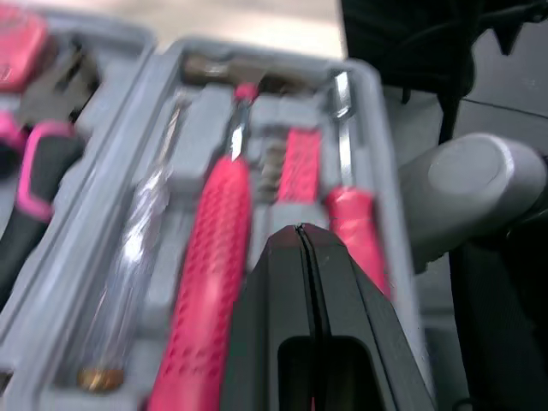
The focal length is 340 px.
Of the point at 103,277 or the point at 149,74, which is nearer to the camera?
the point at 103,277

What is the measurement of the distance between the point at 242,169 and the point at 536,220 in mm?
290

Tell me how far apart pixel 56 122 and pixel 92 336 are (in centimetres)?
9.8

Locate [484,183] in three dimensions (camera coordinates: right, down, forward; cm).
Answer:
(17.8, -1.6, 28.9)

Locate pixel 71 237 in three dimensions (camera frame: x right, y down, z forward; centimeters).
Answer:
(-7.3, 1.2, 12.0)

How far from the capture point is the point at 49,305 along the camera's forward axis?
0.106 metres

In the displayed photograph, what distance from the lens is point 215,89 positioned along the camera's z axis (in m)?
0.176

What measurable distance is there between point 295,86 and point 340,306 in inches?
6.20

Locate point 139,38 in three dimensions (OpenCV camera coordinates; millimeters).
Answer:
(-79, -95, 195)

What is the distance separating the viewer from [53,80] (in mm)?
165

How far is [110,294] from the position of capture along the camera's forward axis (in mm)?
116

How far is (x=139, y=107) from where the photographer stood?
162 millimetres

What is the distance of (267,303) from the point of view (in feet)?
0.203

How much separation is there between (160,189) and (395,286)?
0.331 ft

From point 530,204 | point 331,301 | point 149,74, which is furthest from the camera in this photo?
point 530,204

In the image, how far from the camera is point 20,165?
139 millimetres

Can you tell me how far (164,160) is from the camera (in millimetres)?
148

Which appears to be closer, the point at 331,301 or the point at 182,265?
the point at 331,301

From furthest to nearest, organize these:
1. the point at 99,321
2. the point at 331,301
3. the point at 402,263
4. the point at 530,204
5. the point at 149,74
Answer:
the point at 530,204 > the point at 149,74 > the point at 402,263 > the point at 99,321 > the point at 331,301

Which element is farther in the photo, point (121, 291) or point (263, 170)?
point (263, 170)

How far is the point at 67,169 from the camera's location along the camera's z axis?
13.9 centimetres

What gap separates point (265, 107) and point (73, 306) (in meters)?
0.121
